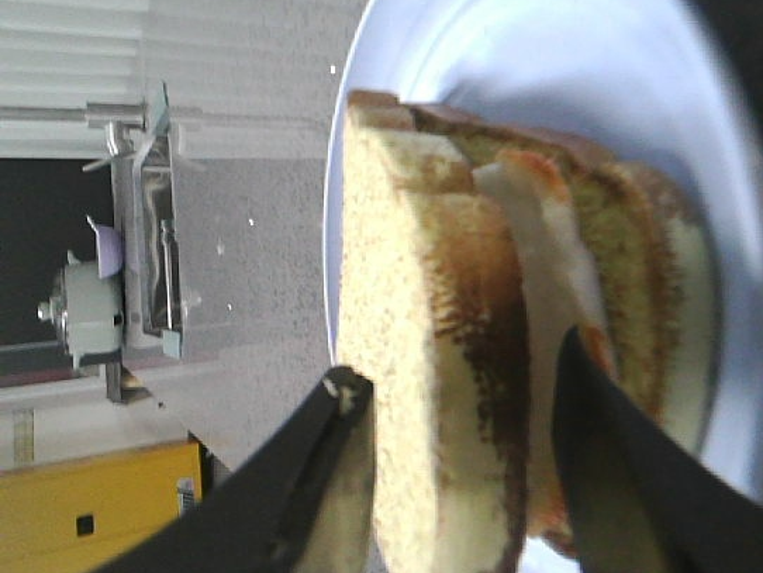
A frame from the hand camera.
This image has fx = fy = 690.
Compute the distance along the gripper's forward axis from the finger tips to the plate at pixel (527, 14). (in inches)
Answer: 4.7 in
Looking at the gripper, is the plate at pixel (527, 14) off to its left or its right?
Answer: right
